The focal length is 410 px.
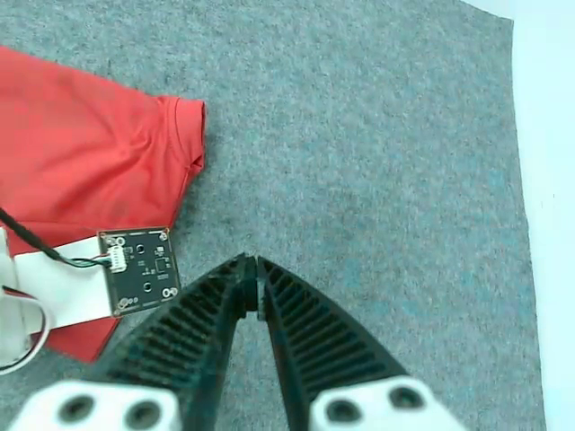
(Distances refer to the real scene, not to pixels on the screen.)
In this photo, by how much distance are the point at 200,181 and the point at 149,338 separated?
26.6 centimetres

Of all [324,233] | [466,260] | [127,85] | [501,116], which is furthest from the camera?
[501,116]

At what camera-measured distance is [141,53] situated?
356 millimetres

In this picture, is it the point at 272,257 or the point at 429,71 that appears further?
the point at 429,71

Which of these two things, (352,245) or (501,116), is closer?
(352,245)

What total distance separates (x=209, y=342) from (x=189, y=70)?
32.4 cm

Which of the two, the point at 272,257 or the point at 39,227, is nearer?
the point at 39,227

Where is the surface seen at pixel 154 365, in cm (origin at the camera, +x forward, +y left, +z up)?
(8.7, 2.7, -3.3)

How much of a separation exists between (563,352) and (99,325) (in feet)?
1.55

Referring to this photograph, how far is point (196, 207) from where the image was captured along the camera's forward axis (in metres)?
0.34

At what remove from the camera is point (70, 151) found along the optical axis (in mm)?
312

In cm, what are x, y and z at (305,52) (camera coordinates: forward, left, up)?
(42.8, -2.3, 16.5)

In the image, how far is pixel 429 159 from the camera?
0.47 metres

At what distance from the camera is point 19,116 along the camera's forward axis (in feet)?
1.00

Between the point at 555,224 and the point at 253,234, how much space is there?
1.197ft

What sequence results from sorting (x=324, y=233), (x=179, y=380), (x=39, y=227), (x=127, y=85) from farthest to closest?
(x=324, y=233) → (x=127, y=85) → (x=39, y=227) → (x=179, y=380)

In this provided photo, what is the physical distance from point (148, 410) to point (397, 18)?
20.82 inches

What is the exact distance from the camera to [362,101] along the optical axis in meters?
0.45

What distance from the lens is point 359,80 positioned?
450 millimetres

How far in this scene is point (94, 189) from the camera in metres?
0.30

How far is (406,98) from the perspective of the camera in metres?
0.47

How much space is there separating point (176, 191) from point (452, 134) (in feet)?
1.12

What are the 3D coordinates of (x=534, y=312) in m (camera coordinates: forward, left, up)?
(0.479, -0.294, -0.120)
